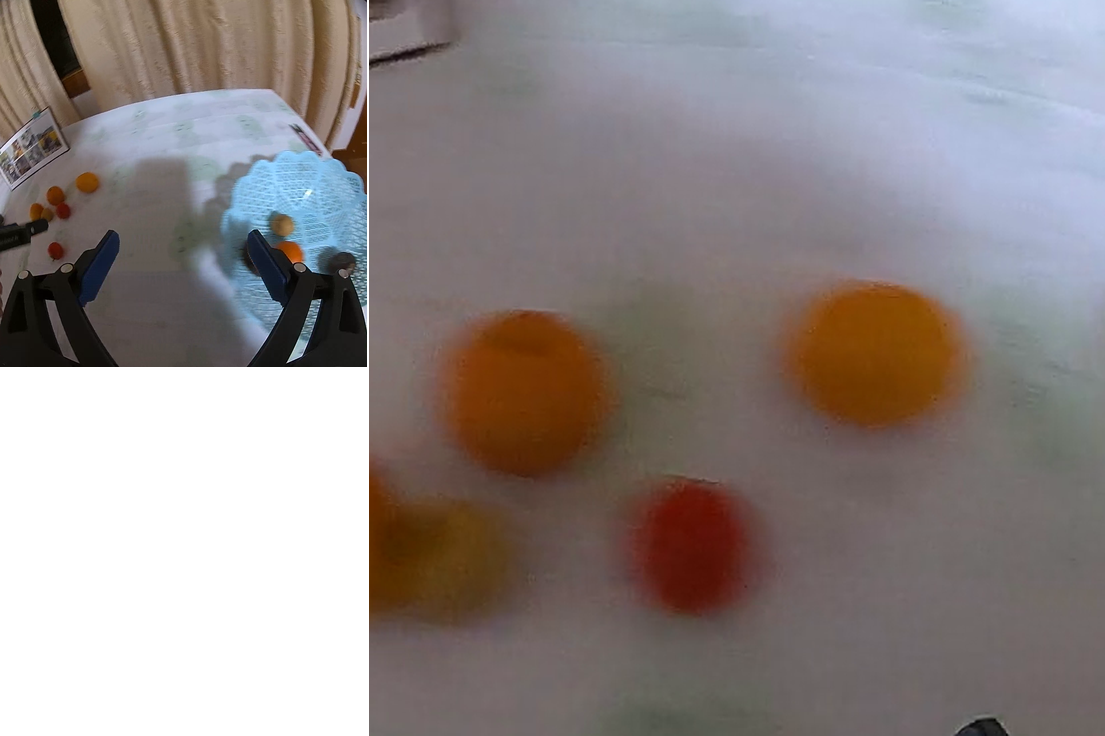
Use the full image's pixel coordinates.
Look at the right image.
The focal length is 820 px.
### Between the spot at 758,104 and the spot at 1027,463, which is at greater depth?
the spot at 758,104

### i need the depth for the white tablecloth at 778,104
29 centimetres

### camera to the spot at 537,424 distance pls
18 centimetres

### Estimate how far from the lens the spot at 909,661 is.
18 centimetres

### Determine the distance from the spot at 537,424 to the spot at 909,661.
10 centimetres

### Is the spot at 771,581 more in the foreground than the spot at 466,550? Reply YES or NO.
NO

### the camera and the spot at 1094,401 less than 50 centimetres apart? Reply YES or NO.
YES

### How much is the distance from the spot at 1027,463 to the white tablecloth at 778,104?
15 centimetres

